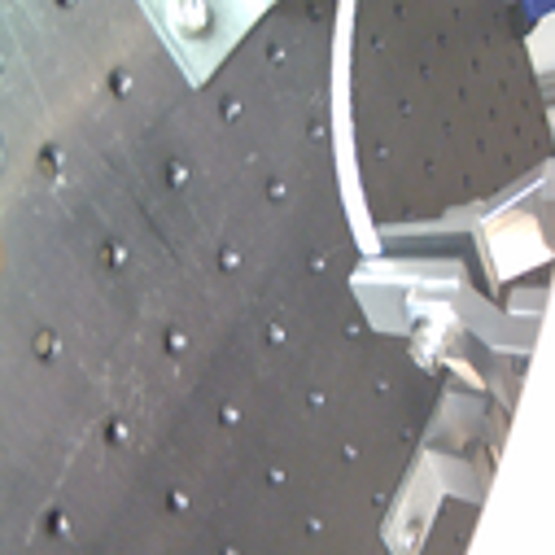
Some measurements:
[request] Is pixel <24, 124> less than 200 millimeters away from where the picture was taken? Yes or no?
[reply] yes
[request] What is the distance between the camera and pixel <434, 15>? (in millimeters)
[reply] 206 millimeters
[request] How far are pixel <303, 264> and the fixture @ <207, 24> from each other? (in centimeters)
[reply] 6.5 centimeters
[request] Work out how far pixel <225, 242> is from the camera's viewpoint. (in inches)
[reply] 5.3 inches
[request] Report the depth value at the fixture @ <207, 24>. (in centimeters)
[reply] 12.8 centimeters
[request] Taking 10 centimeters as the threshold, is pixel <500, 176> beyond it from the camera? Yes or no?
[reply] yes
